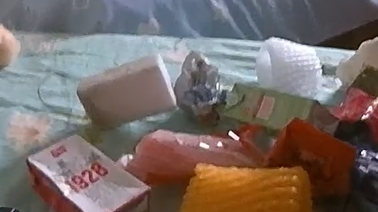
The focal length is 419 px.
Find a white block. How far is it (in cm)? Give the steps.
Location: (125, 90)
Edges: (83, 107), (170, 80)
Apparent size = sqrt((170 - 83)^2 + (107 - 80)^2) = 91 px
Real size: about 8.2 cm
Depth = focal length * real size / apparent size = 419 * 8.2 / 91 = 37.8 cm
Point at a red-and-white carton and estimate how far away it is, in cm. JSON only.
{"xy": [88, 190], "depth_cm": 27.0}
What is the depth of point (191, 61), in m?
0.400
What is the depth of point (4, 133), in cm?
36.6
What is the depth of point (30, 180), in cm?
31.3
